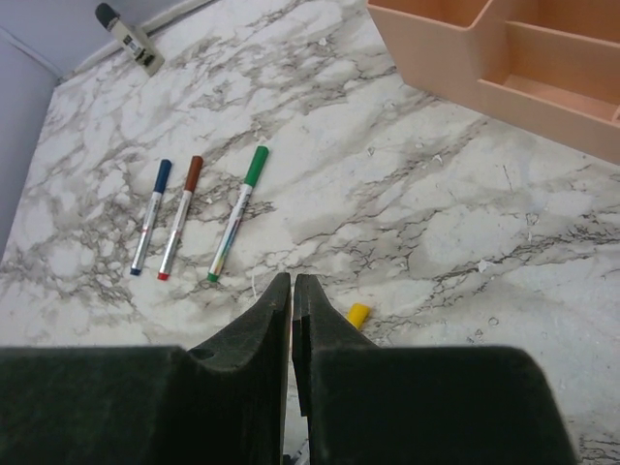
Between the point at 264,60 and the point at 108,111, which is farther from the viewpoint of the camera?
the point at 108,111

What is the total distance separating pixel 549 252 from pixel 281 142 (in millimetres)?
252

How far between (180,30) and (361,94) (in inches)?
13.84

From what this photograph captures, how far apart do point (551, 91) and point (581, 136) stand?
42 mm

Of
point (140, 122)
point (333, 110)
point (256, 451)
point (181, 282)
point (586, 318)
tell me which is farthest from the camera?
point (140, 122)

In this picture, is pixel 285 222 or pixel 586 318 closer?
pixel 586 318

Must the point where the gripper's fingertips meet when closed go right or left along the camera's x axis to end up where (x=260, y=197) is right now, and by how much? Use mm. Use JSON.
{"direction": "left", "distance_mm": 44}

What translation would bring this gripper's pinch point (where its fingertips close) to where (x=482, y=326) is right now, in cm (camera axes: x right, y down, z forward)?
(11.8, 4.2, 9.7)

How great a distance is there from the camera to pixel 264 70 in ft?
1.40

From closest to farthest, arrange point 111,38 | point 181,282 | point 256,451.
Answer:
point 256,451
point 181,282
point 111,38

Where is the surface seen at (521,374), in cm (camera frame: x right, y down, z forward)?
(1.9, 1.2, 3.3)

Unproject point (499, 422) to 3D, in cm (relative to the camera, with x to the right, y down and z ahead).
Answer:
(1.5, 1.5, 3.1)

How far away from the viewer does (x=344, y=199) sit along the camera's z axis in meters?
0.33

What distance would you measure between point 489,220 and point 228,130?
294 millimetres

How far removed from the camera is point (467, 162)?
282 millimetres

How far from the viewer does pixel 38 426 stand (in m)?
0.03

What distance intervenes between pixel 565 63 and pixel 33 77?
33.77 inches

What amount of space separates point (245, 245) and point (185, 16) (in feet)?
1.32

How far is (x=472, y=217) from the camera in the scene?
269 mm

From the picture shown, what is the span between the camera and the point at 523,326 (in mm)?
235

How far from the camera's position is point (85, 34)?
2.136ft

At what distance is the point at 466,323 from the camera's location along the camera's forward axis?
9.88 inches

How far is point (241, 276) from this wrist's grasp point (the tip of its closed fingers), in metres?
0.22

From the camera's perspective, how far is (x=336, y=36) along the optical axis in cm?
38.7

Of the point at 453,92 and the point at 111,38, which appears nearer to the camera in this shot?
the point at 453,92

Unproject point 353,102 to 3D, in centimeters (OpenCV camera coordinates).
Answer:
(3.8, -12.2, 35.2)

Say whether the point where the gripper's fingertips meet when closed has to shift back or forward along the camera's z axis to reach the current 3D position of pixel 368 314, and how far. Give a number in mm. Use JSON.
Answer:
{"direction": "forward", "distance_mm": 137}
